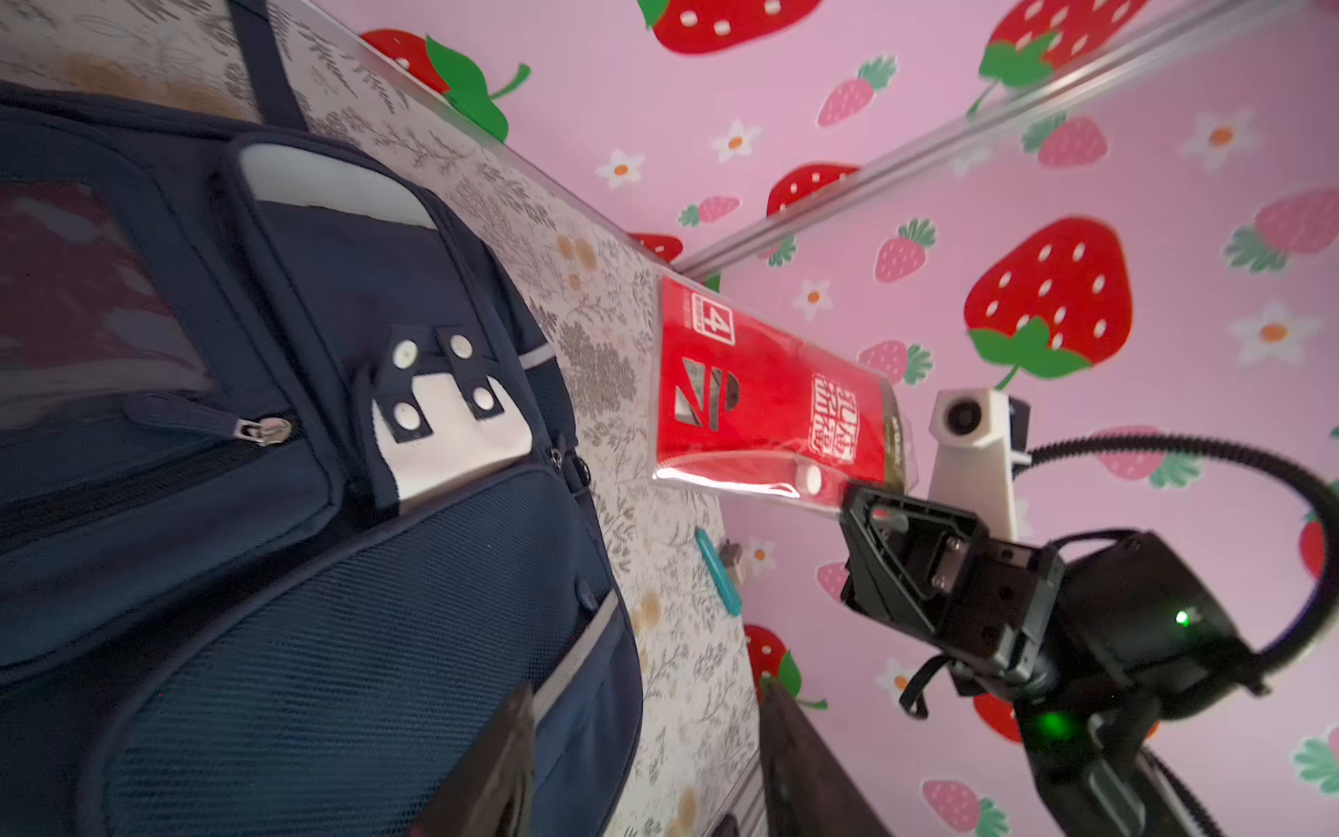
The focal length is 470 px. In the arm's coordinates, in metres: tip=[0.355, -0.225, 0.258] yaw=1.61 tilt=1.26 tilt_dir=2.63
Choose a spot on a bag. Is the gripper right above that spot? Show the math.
Bag: at (304, 556)
Spot straight below the gripper: (298, 710)
Error right in the picture ≈ -0.005 m
Error up in the picture ≈ 0.050 m
Picture right, in the arm's axes = (cos(yaw), sin(yaw)) = (cos(1.61), sin(1.61)) = (-0.039, 0.999)
Picture up, in the arm's axes = (-sin(yaw), cos(yaw)) = (-0.999, -0.039)
Move = error right × picture right + error up × picture up = -0.005 × (-0.039, 0.999) + 0.050 × (-0.999, -0.039) = (-0.050, -0.007) m
New position = tip + move = (0.355, -0.225) + (-0.050, -0.007) = (0.305, -0.232) m
Distance to move = √((-0.050)² + (-0.007)²) = 0.050 m
Lined up (within 0.02 m)? 0.050 ≥ 0.02, so no
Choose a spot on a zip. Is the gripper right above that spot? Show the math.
Zip: at (192, 472)
Spot straight below the gripper: (298, 710)
Error right in the picture ≈ -0.044 m
Error up in the picture ≈ 0.072 m
Picture right, in the arm's axes = (cos(yaw), sin(yaw)) = (cos(1.61), sin(1.61)) = (-0.039, 0.999)
Picture up, in the arm's axes = (-sin(yaw), cos(yaw)) = (-0.999, -0.039)
Move = error right × picture right + error up × picture up = -0.044 × (-0.039, 0.999) + 0.072 × (-0.999, -0.039) = (-0.070, -0.047) m
New position = tip + move = (0.355, -0.225) + (-0.070, -0.047) = (0.285, -0.272) m
Distance to move = √((-0.070)² + (-0.047)²) = 0.084 m
Lined up (within 0.02 m)? 0.084 ≥ 0.02, so no
